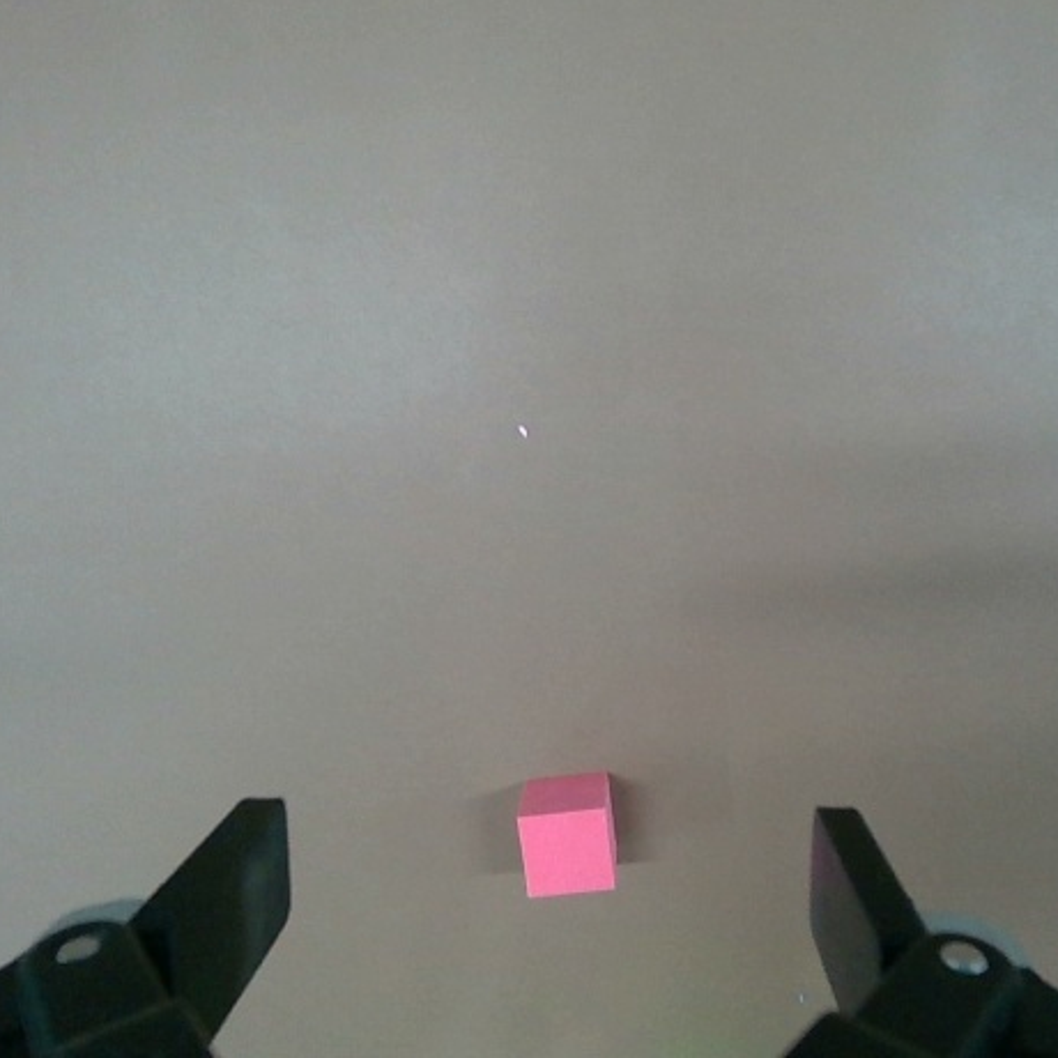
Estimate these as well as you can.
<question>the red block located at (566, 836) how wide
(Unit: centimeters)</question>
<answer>6.6 centimeters.</answer>
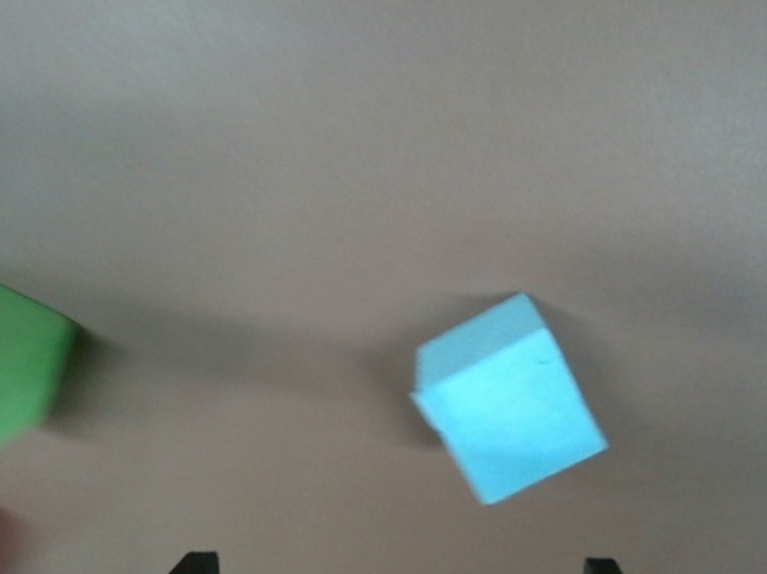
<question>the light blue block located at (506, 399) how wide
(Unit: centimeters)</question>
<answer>6.0 centimeters.</answer>
